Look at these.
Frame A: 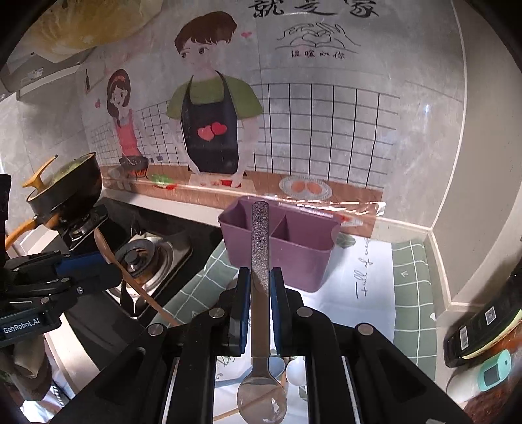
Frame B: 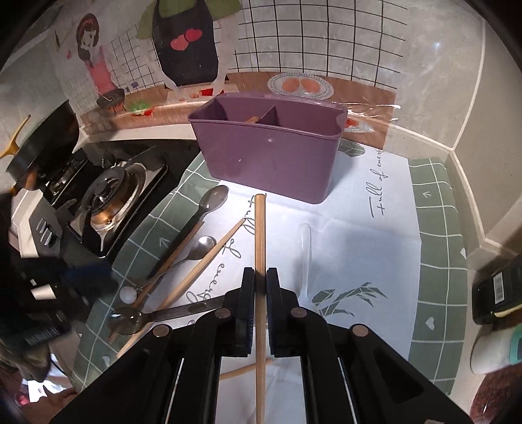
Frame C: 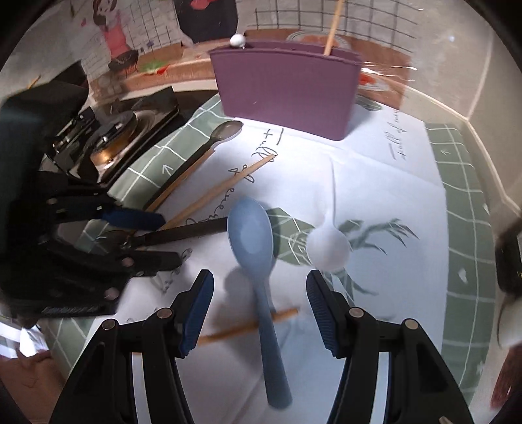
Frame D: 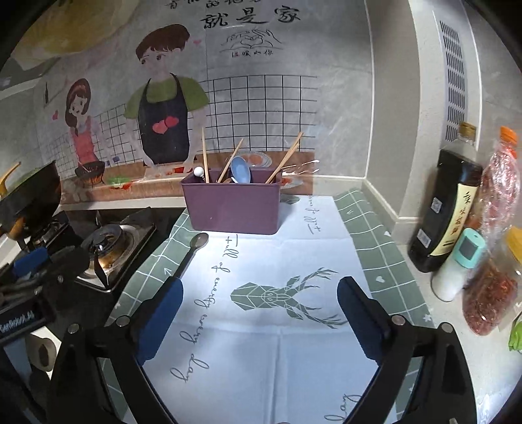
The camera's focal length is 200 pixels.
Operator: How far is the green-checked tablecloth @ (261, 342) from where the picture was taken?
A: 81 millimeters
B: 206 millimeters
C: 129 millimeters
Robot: B
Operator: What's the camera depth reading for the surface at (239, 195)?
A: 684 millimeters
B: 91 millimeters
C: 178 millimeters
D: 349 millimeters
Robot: D
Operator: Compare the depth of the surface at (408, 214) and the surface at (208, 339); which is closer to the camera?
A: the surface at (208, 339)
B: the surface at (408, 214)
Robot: A
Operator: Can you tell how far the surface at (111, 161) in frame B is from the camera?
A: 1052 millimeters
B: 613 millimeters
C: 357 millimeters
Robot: C
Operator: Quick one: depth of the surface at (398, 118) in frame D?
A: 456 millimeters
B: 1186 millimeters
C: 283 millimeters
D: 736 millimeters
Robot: C
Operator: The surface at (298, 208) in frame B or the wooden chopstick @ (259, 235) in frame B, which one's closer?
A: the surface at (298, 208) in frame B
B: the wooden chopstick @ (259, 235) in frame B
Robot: B
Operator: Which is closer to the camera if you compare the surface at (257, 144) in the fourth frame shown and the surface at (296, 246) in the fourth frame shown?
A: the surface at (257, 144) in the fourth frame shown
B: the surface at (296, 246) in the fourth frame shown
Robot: B
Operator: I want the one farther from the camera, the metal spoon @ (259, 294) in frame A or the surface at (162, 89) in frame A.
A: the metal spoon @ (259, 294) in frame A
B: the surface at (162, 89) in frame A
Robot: B
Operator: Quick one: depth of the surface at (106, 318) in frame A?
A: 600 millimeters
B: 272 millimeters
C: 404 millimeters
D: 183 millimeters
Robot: B
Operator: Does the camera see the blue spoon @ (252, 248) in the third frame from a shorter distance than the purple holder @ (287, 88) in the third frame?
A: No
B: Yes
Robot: B
